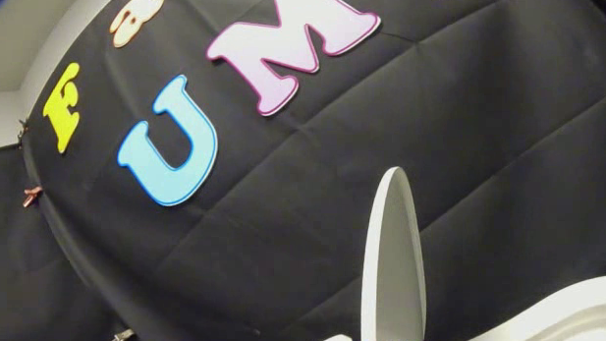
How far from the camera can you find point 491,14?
58.2cm

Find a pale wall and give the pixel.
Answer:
(0,49)

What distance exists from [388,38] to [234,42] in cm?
37.6

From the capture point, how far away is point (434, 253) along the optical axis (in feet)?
2.053

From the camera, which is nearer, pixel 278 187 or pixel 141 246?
pixel 278 187

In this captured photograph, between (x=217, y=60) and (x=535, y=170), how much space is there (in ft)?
2.670

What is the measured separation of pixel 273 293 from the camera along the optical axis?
2.380ft

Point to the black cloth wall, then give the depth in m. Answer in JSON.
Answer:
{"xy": [522, 107], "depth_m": 0.571}

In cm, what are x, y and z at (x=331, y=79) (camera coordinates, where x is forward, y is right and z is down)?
(68.6, 5.2, -23.1)

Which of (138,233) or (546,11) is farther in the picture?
(138,233)

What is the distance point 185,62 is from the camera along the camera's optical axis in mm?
800

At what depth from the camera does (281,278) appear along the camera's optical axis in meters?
0.719

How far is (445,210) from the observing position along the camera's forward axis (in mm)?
620

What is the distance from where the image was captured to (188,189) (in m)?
0.785

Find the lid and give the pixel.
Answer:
(393,264)

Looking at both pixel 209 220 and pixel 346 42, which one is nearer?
pixel 346 42

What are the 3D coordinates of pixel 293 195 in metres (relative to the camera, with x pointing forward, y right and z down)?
(0.709, -0.022, 0.061)

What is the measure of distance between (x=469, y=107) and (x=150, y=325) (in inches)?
44.79

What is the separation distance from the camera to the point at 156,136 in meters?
0.817

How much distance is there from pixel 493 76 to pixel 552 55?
17.9cm
